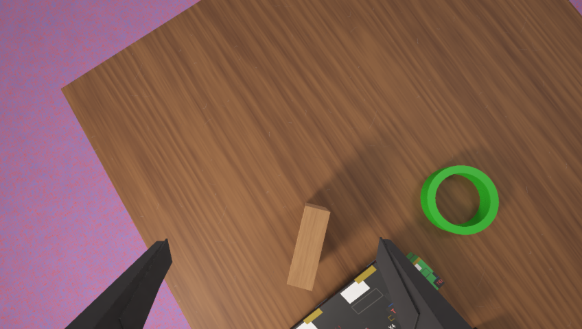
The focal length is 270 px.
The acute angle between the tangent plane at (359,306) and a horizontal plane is 17 deg.
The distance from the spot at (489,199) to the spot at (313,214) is 26.0 cm.
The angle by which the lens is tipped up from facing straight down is 6 deg.
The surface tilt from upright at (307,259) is 90 deg.
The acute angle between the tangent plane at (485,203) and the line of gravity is 0 deg.
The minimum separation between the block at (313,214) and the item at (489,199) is 14.4 cm.
